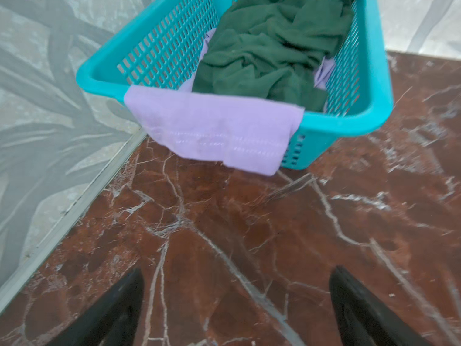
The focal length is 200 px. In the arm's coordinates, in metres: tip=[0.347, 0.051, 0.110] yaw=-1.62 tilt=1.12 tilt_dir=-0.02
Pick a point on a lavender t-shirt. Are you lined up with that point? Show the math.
Lavender t-shirt: pixel (215, 126)
Spot straight below the gripper: (243, 302)
Gap right in the picture ≈ -0.013 m
Gap up in the picture ≈ 0.088 m
Picture right, in the arm's axes = (cos(yaw), sin(yaw)) = (cos(-1.62), sin(-1.62)) = (-0.049, -0.999)
Picture up, in the arm's axes = (-sin(yaw), cos(yaw)) = (0.999, -0.049)
Move = gap right × picture right + gap up × picture up = -0.013 × (-0.049, -0.999) + 0.088 × (0.999, -0.049) = (0.089, 0.009) m
Target = tip + move = (0.347, 0.051) + (0.089, 0.009) = (0.436, 0.060) m
Length of the move = √(0.089² + 0.009²) = 0.089 m
Lined up (within 0.02 m)? 0.089 ≥ 0.02, so no
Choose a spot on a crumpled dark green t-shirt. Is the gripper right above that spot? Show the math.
Crumpled dark green t-shirt: pixel (269, 44)
Spot straight below the gripper: (243, 302)
Gap right in the picture ≈ 0.041 m
Gap up in the picture ≈ 0.230 m
Picture right, in the arm's axes = (cos(yaw), sin(yaw)) = (cos(-1.62), sin(-1.62)) = (-0.049, -0.999)
Picture up, in the arm's axes = (-sin(yaw), cos(yaw)) = (0.999, -0.049)
Move = gap right × picture right + gap up × picture up = 0.041 × (-0.049, -0.999) + 0.230 × (0.999, -0.049) = (0.228, -0.052) m
Target = tip + move = (0.347, 0.051) + (0.228, -0.052) = (0.575, -0.001) m
Length of the move = √(0.228² + (-0.052)²) = 0.234 m
Lined up (within 0.02 m)? 0.234 ≥ 0.02, so no
